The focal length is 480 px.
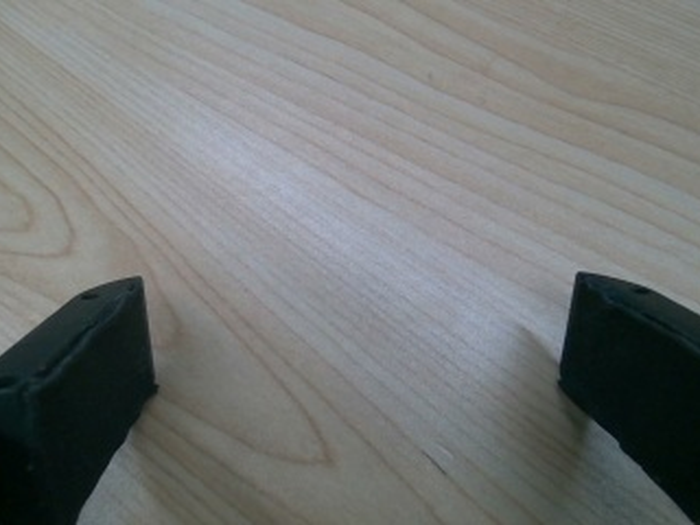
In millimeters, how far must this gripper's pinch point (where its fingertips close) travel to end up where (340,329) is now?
11

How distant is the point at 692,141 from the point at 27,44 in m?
0.20

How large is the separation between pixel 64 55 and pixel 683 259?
17.9 cm

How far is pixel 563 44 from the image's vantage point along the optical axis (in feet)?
0.50

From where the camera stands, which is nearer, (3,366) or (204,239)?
(3,366)

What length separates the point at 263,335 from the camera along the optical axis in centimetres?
10.2

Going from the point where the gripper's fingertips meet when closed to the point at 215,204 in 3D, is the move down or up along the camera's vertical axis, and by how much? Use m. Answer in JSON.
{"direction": "up", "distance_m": 0.023}

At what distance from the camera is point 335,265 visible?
0.11 metres

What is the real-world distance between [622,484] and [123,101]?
151 mm

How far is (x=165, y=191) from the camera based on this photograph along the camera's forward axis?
0.387 ft

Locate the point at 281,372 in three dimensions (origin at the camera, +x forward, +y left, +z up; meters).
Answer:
(0.099, 0.015, -0.023)

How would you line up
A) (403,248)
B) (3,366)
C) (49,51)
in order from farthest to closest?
(49,51), (403,248), (3,366)

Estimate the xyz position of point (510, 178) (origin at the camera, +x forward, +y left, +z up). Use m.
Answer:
(0.127, -0.042, 0.022)

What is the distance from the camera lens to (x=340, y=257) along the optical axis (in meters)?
0.11

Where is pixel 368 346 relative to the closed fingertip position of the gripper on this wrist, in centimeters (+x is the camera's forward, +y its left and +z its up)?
(-1.0, -0.3, -1.0)

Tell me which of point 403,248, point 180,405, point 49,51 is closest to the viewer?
point 180,405

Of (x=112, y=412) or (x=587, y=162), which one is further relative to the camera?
(x=587, y=162)

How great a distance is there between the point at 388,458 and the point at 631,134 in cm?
11.1

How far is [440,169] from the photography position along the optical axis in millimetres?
127

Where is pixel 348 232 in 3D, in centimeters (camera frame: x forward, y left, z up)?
(11.6, 0.0, 0.7)

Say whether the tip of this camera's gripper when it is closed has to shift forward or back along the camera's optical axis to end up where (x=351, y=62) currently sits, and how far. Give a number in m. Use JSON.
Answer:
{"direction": "forward", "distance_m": 0.032}

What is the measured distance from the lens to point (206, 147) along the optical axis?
0.412 feet

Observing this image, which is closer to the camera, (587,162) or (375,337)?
(375,337)

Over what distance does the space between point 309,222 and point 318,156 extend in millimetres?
21

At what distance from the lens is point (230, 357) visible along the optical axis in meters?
0.10

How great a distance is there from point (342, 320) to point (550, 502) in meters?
0.05

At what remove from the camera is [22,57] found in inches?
5.40
